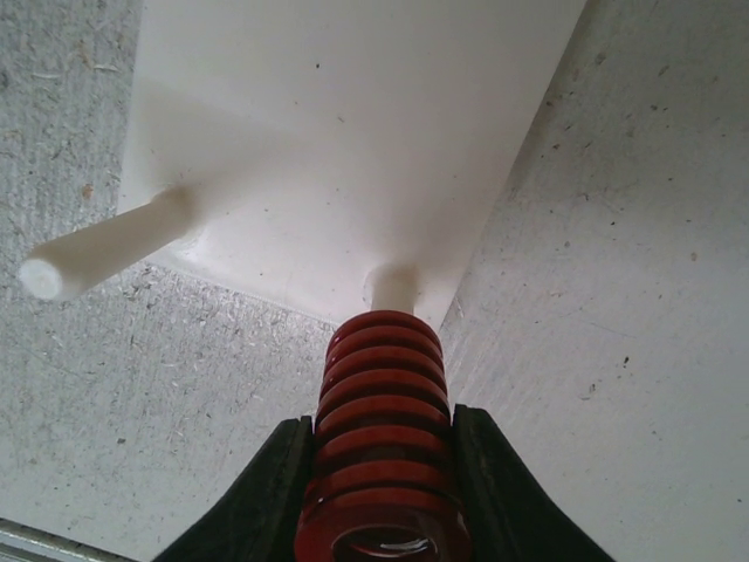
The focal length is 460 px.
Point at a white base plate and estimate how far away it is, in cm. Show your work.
Pixel: (344, 135)
Edges: (127, 145), (510, 163)
Size in the image = sqrt((510 - 127)^2 + (163 - 145)^2) = 383 px
True size ≈ 13.3 cm
Depth = focal length * true size / size in the image = 460 * 13.3 / 383 = 16.0 cm
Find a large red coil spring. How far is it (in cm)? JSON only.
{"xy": [380, 500], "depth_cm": 7.4}
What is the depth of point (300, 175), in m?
0.157
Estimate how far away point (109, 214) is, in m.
0.170
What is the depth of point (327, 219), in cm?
16.2
